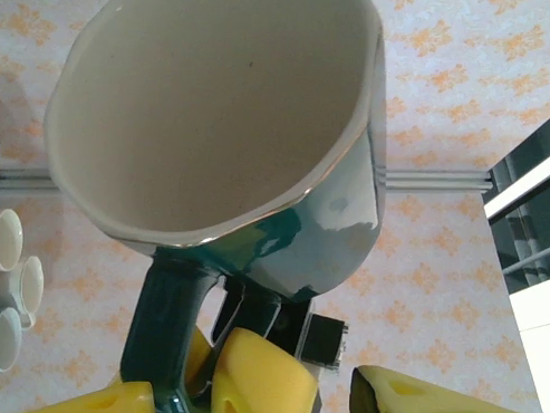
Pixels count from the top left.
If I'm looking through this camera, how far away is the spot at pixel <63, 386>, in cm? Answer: 67.3 centimeters
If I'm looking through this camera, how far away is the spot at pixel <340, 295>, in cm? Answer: 80.4 centimeters
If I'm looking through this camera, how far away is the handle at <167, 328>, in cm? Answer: 9.5 centimeters
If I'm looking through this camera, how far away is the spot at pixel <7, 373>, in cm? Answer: 66.9 centimeters
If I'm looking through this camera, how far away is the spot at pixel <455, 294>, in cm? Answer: 82.7 centimeters
